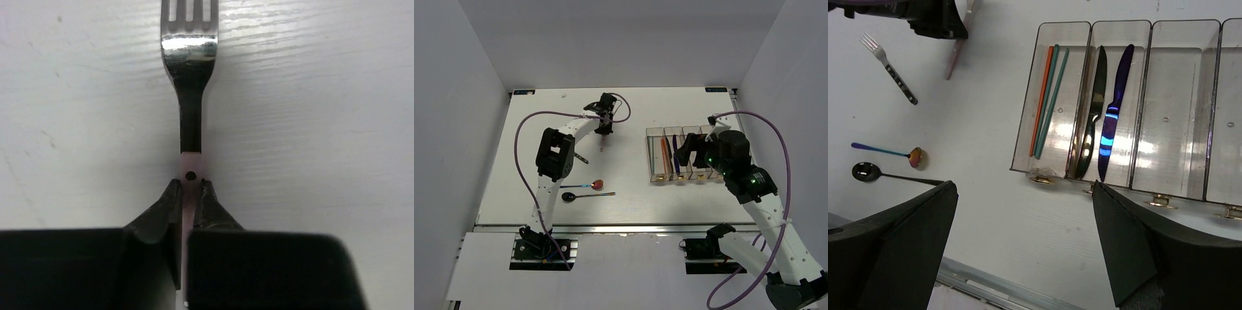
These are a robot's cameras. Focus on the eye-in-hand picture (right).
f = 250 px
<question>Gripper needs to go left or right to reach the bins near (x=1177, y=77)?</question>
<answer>Right</answer>
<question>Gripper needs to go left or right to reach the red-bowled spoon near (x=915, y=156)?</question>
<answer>Left</answer>
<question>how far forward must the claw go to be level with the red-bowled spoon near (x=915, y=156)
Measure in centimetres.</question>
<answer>21.2 cm</answer>
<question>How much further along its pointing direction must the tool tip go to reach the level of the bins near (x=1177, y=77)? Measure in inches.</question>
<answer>9.6 in</answer>
